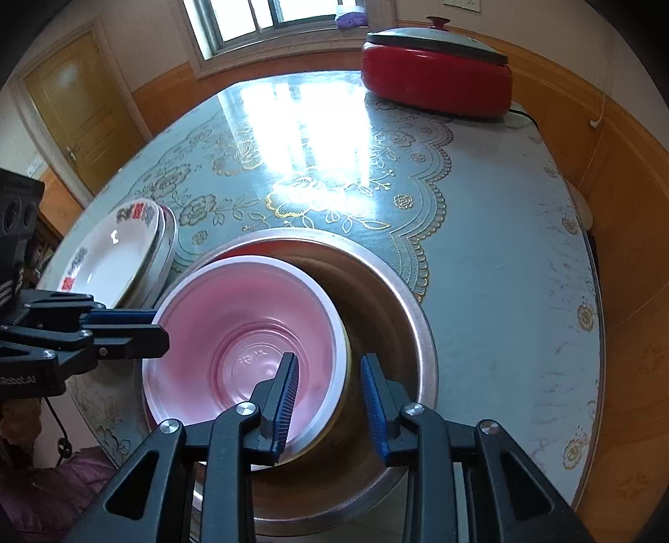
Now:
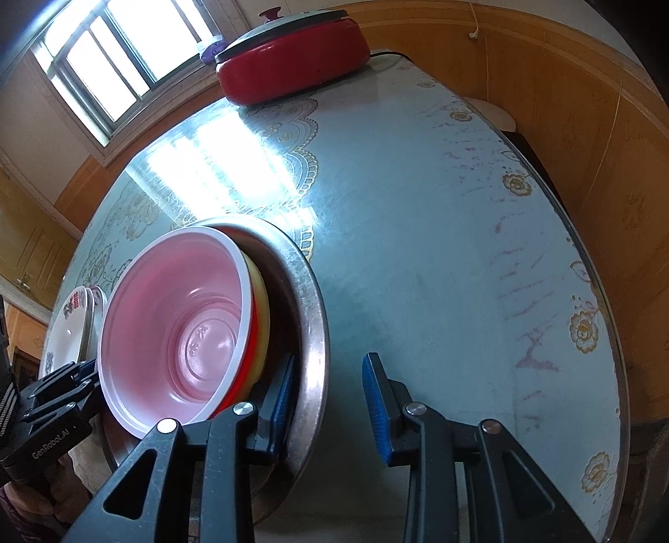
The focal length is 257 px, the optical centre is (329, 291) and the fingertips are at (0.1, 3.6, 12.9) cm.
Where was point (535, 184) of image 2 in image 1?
[597, 324]
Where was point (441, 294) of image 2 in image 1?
[502, 383]
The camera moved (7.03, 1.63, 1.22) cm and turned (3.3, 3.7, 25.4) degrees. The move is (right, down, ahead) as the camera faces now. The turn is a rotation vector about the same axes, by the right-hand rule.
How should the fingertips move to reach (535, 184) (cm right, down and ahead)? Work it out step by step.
Match in image 1: (597, 324)
Lens distortion: too large to triangulate
Estimated depth ≈ 15.0 cm
Right of the camera ≈ 17.4 cm
Down from the camera ≈ -9.0 cm
From the fingertips = (right, down, depth) - fingertips = (17.4, -9.0, 15.0) - (0.1, 3.6, 12.9) = (17.3, -12.6, 2.1) cm
Would the fingertips close on that exact spot? no
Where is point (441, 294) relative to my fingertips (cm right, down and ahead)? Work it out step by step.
Match in image 1: (502, 383)
Lens distortion: too large to triangulate
Estimated depth ≈ 13.9 cm
Right of the camera ≈ 6.5 cm
Down from the camera ≈ 0.2 cm
From the fingertips = (right, down, depth) - fingertips = (6.5, 0.2, 13.9) - (0.1, 3.6, 12.9) = (6.4, -3.4, 1.0) cm
Would the fingertips close on that exact spot? no
